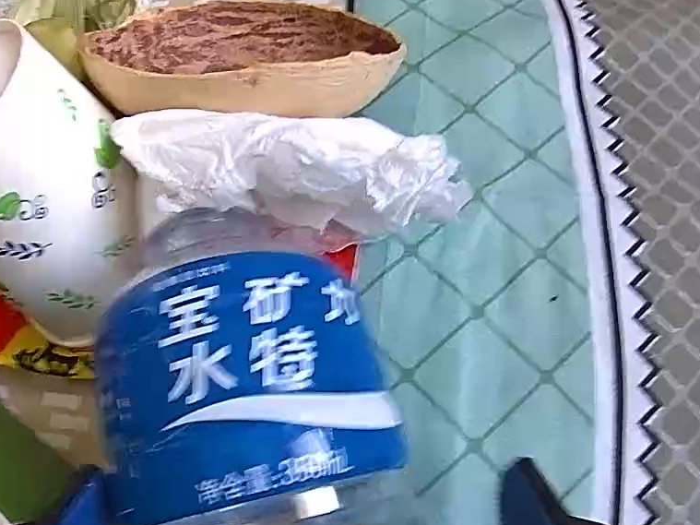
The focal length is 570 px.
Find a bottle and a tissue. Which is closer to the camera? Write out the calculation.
Bottle: at (189, 377), depth: about 9.7 cm
Tissue: at (353, 173), depth: about 11.8 cm
Depths: 9.7 < 11.8
Closer: bottle
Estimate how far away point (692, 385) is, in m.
0.129
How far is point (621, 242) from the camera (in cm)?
14.7
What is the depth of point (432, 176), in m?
0.124
